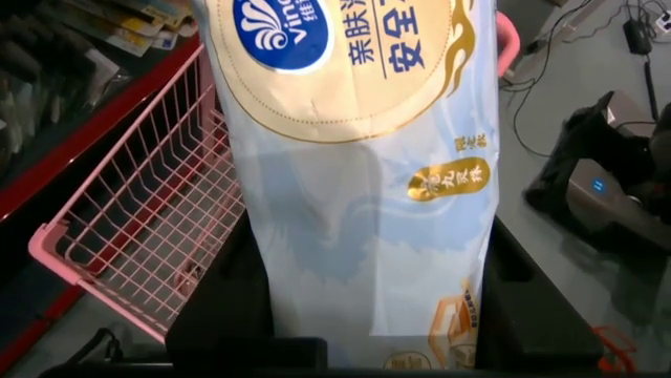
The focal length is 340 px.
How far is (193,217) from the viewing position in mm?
1142

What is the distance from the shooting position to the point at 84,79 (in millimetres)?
684

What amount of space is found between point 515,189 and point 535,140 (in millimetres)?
275

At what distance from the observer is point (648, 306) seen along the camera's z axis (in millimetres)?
1319

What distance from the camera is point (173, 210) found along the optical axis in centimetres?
108.2

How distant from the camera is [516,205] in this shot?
134.1 centimetres

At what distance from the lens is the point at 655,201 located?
3.799 feet

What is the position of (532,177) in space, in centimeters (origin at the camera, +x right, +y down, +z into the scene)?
(84.0, -5.3, 139.4)

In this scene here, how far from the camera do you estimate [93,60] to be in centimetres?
69.8

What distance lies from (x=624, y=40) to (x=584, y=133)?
0.95 meters

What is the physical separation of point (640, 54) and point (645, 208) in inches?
44.57

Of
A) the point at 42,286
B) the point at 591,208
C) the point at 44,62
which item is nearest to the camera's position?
the point at 44,62

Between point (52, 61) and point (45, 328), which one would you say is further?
point (45, 328)

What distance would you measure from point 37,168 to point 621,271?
1893mm

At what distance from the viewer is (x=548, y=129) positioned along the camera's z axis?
1497 millimetres

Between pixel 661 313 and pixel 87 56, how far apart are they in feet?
6.68

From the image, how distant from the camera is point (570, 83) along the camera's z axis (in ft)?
5.33

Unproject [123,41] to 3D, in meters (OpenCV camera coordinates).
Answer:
(-0.440, -0.322, 0.735)

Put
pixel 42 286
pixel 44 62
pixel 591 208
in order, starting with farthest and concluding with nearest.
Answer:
pixel 591 208
pixel 42 286
pixel 44 62

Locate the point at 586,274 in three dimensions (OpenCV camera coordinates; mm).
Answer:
(1004, 324, 1309)

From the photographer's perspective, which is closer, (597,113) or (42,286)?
(42,286)

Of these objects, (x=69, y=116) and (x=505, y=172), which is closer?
(x=69, y=116)

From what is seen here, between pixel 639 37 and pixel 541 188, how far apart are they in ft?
4.17
